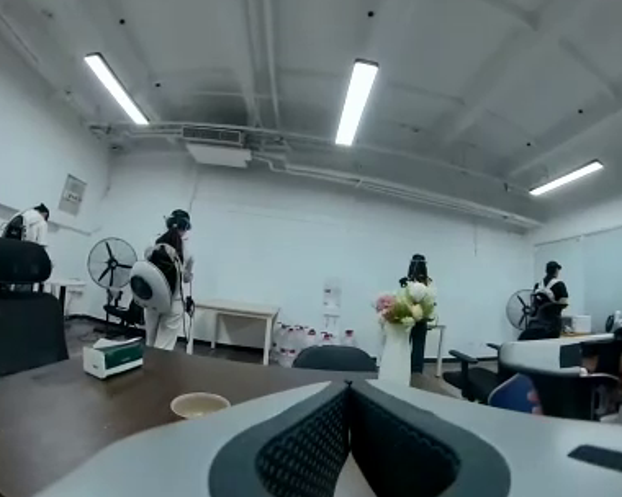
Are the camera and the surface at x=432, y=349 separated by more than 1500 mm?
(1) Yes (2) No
1

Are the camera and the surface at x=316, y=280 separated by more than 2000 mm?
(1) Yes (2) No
1

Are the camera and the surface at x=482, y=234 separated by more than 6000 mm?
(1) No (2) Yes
1

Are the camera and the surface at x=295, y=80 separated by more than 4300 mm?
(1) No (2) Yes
1

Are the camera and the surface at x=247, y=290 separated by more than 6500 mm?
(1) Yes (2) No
2

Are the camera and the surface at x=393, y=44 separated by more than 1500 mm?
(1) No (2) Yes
2

